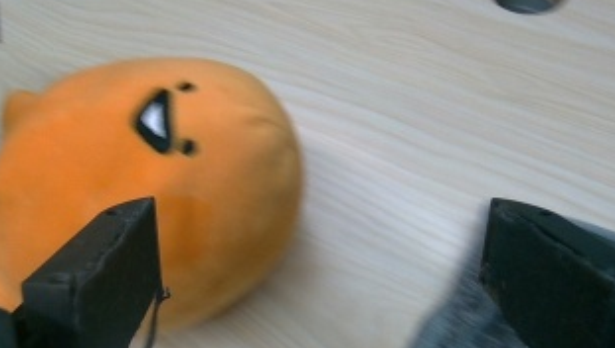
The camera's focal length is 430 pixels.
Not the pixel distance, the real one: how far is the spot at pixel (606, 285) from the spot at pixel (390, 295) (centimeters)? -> 15.3cm.
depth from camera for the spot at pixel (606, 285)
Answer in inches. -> 2.6in.
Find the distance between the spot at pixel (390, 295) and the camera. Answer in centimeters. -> 21.1cm.
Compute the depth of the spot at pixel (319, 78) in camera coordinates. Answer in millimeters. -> 300mm.
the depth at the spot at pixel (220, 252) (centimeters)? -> 15.8cm.
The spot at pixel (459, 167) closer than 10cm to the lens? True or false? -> False.
